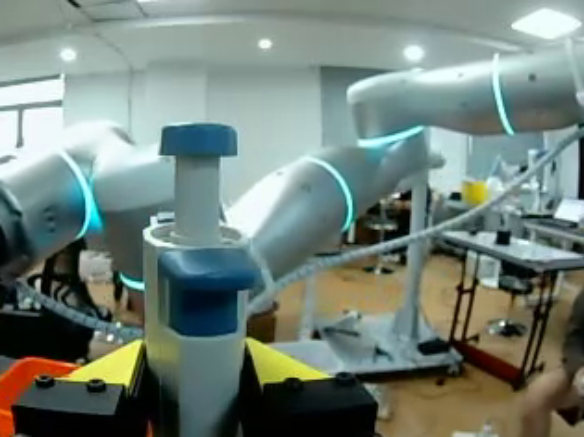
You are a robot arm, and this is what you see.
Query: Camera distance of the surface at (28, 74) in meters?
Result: Approx. 4.37 meters.
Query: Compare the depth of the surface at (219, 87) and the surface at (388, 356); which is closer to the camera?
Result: The surface at (388, 356).
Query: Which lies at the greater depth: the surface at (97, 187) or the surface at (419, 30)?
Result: The surface at (419, 30).
